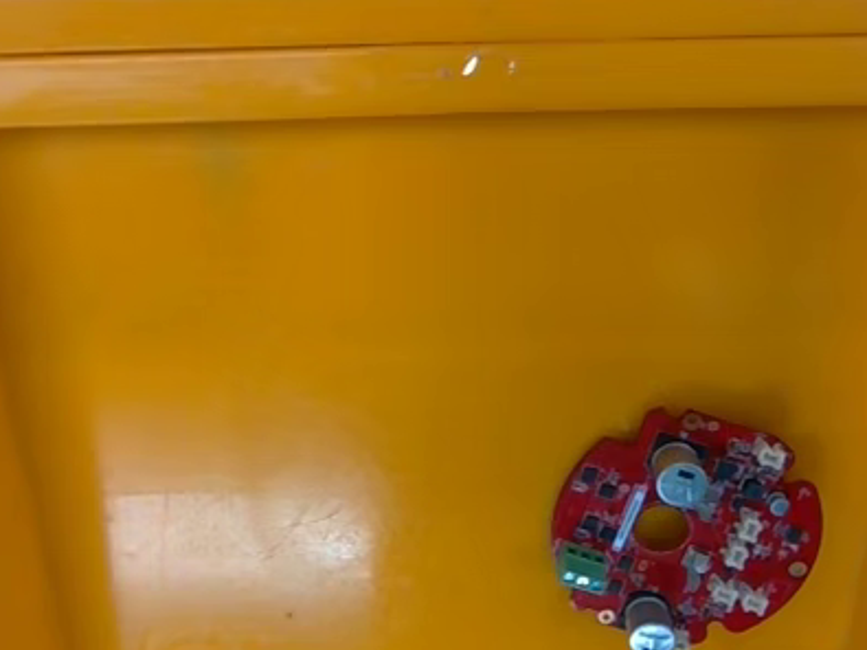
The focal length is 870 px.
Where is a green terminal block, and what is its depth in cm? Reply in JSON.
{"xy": [573, 565], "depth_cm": 30.1}
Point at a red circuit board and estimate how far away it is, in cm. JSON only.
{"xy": [751, 541], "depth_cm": 29.4}
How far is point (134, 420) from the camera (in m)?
0.29
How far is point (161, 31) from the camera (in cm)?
18.2
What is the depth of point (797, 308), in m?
0.28
